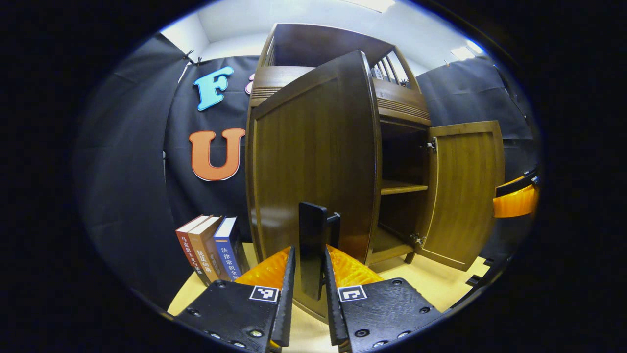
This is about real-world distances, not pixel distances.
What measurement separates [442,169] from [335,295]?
48.4 cm

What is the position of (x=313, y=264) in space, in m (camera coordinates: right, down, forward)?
(0.002, 0.087, 0.122)

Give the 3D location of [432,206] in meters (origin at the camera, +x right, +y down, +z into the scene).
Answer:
(0.383, 0.100, 0.380)

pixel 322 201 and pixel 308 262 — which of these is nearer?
pixel 308 262

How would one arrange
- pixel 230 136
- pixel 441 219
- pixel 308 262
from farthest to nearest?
pixel 230 136, pixel 441 219, pixel 308 262

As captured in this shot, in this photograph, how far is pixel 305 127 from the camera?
0.178m

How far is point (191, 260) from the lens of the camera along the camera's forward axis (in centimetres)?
27.1

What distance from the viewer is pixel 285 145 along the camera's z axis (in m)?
0.213

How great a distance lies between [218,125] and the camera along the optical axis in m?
0.654

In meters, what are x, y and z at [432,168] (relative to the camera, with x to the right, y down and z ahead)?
(0.379, -0.035, 0.383)

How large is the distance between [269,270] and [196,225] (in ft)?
1.201

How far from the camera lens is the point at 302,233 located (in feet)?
0.428

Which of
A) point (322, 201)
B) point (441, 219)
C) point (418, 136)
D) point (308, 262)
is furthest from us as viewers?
point (418, 136)

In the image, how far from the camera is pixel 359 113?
0.121m

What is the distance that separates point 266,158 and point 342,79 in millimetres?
187

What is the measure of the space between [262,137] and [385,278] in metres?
0.590

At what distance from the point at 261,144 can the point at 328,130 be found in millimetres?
169

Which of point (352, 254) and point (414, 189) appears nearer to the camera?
point (352, 254)

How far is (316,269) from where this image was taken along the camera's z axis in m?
0.119

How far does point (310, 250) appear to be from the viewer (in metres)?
0.124

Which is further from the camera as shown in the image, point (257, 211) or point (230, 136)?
point (230, 136)

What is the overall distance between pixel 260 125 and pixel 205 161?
56.2 centimetres

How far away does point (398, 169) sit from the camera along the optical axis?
1.855ft
